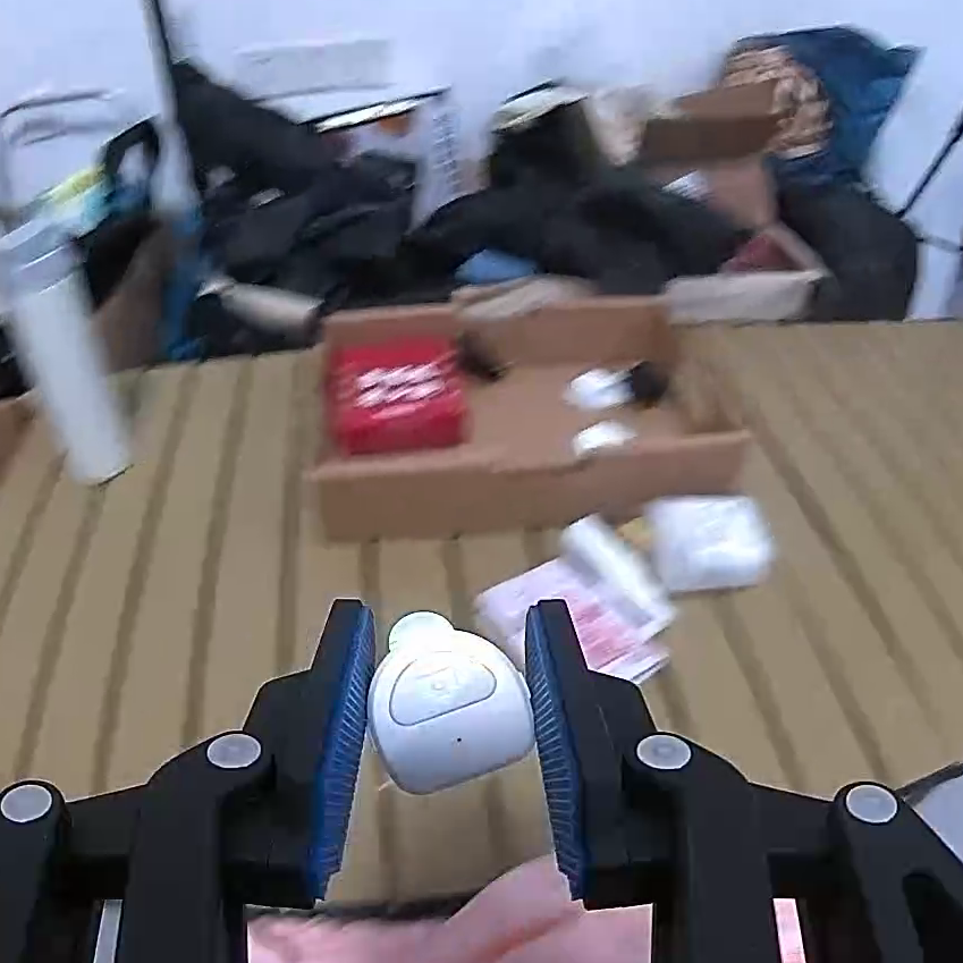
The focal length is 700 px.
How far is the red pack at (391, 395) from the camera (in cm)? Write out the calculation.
True size ≈ 11.0 cm
Endpoints: (326, 403), (462, 388)
Apparent size = √((462 − 326)² + (403 − 388)²) = 137 px
Depth = focal length × true size / apparent size = 700 × 11.0 / 137 = 56.2 cm
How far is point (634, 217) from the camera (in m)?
0.701
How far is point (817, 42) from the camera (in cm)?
91.7
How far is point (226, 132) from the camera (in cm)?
83.4
